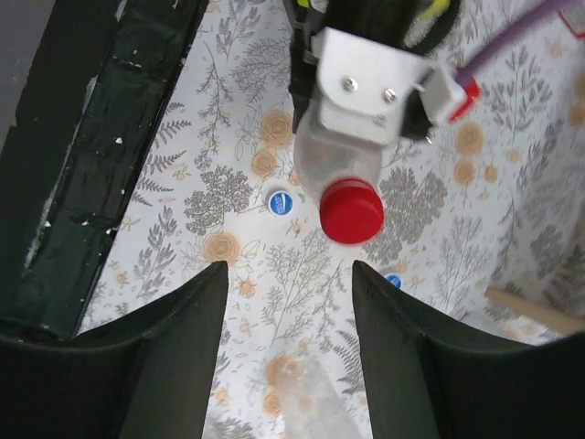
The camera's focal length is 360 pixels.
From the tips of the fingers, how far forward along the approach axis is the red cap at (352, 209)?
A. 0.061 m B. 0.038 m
B
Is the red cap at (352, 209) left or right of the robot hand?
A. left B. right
B
